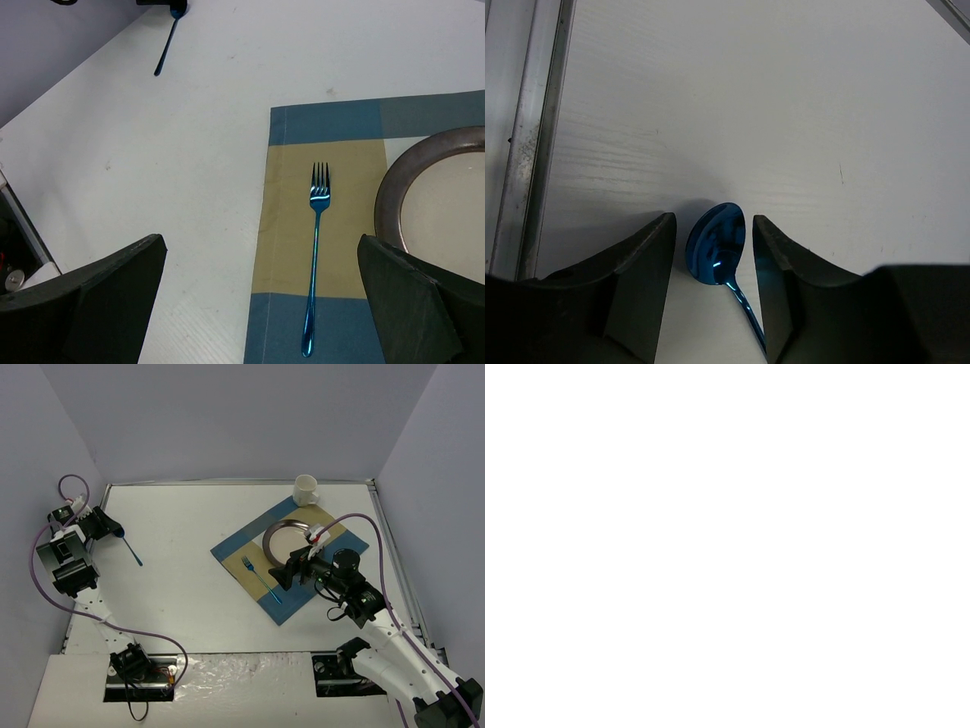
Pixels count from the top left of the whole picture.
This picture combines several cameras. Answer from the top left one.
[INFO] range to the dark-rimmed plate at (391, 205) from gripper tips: 9.4 inches
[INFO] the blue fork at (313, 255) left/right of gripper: right
